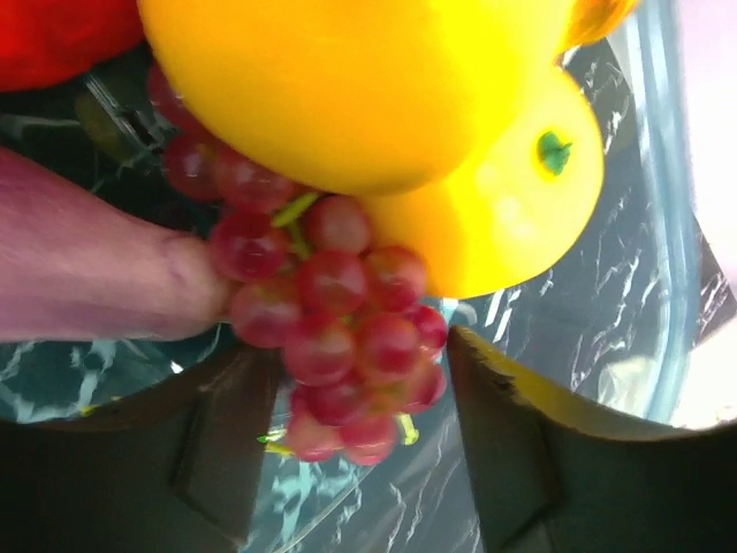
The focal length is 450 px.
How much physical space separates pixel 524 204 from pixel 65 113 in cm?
12.3

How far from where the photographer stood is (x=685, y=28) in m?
0.229

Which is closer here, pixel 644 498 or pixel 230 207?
pixel 644 498

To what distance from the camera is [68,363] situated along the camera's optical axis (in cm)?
12.7

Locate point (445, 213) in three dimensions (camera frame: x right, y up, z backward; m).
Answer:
(0.019, 0.017, -0.114)

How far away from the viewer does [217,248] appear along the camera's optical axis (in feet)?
0.354

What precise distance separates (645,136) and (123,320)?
1.057 feet

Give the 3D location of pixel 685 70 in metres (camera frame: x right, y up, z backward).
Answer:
(0.178, 0.118, -0.250)

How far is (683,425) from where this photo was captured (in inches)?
14.30

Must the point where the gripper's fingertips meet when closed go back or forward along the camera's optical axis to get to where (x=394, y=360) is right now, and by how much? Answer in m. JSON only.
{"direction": "back", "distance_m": 0.033}

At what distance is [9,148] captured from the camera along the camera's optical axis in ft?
0.365

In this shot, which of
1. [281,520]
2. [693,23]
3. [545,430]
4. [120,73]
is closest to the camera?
[545,430]

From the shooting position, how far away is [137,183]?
0.128 metres

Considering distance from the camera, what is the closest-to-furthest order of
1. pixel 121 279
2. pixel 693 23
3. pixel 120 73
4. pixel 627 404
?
pixel 121 279
pixel 120 73
pixel 693 23
pixel 627 404

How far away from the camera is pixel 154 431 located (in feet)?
0.219

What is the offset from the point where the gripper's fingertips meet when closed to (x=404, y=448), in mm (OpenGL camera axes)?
(19, -63, -69)

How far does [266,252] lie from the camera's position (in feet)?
0.355

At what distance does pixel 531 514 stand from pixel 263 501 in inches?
5.12

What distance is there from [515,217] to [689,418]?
0.358 meters

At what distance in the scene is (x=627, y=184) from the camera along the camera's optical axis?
0.291 metres

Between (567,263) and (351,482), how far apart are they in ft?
0.575

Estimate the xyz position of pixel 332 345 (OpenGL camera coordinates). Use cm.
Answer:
(-0.9, -1.6, -11.2)

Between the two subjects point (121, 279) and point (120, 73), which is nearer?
point (121, 279)

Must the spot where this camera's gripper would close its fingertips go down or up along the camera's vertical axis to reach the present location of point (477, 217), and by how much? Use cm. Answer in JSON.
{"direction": "up", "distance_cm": 3.6}

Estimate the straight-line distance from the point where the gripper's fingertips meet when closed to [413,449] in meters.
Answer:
0.100

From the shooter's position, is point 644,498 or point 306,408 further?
point 306,408

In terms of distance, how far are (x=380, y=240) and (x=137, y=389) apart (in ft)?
0.296
